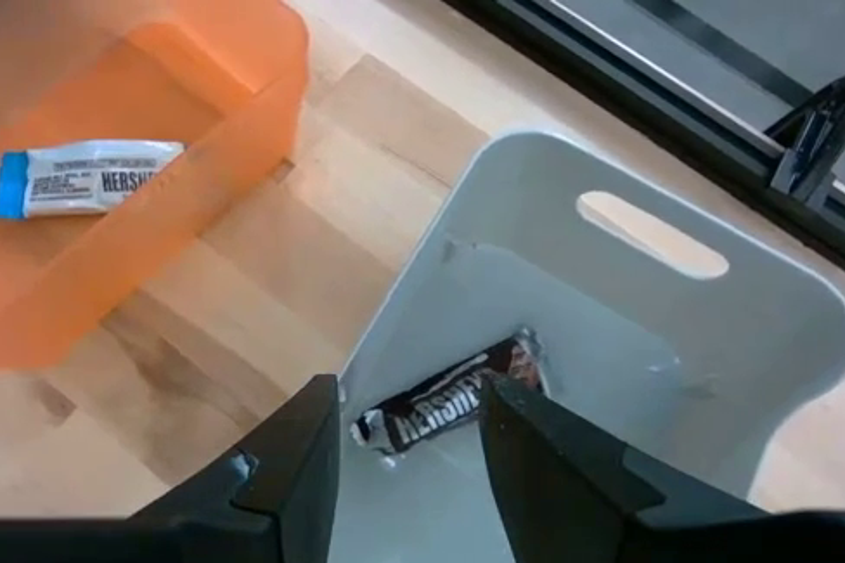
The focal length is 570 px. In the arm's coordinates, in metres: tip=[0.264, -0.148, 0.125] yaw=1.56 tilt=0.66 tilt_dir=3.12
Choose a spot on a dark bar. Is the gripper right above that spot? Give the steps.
Dark bar: pixel (447, 402)
Where the gripper would land: (397, 443)
Gap right in the image ≈ 0.020 m
Gap up in the image ≈ 0.016 m
Image right, in the arm's axes = (cos(yaw), sin(yaw)) = (cos(1.56), sin(1.56)) = (0.011, 1.000)
Image up, in the arm's axes = (-sin(yaw), cos(yaw)) = (-1.000, 0.011)
Move = gap right × image right + gap up × image up = 0.020 × (0.011, 1.000) + 0.016 × (-1.000, 0.011) = (-0.016, 0.020) m
Goal = tip + move = (0.264, -0.148) + (-0.016, 0.020) = (0.248, -0.128) m
Length of the move = √((-0.016)² + 0.020²) = 0.026 m
Lined up (within 0.02 m)? 0.026 ≥ 0.02, so no
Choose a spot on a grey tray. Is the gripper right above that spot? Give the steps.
Grey tray: pixel (790, 347)
Where the gripper would land: (397, 443)
Gap right in the image ≈ 0.134 m
Gap up in the image ≈ 0.030 m
Image right, in the arm's axes = (cos(yaw), sin(yaw)) = (cos(1.56), sin(1.56)) = (0.011, 1.000)
Image up, in the arm's axes = (-sin(yaw), cos(yaw)) = (-1.000, 0.011)
Move = gap right × image right + gap up × image up = 0.134 × (0.011, 1.000) + 0.030 × (-1.000, 0.011) = (-0.029, 0.134) m
Goal = tip + move = (0.264, -0.148) + (-0.029, 0.134) = (0.235, -0.014) m
Length of the move = √((-0.029)² + 0.134²) = 0.137 m
Lined up (within 0.02 m)? 0.137 ≥ 0.02, so no
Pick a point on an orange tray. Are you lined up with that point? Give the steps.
Orange tray: pixel (253, 70)
Where the gripper would land: (397, 443)
Gap right in the image ≈ -0.068 m
Gap up in the image ≈ 0.175 m
Image right, in the arm's axes = (cos(yaw), sin(yaw)) = (cos(1.56), sin(1.56)) = (0.011, 1.000)
Image up, in the arm's axes = (-sin(yaw), cos(yaw)) = (-1.000, 0.011)
Move = gap right × image right + gap up × image up = -0.068 × (0.011, 1.000) + 0.175 × (-1.000, 0.011) = (-0.176, -0.066) m
Goal = tip + move = (0.264, -0.148) + (-0.176, -0.066) = (0.088, -0.214) m
Length of the move = √((-0.176)² + (-0.066)²) = 0.188 m
Lined up (within 0.02 m)? 0.188 ≥ 0.02, so no
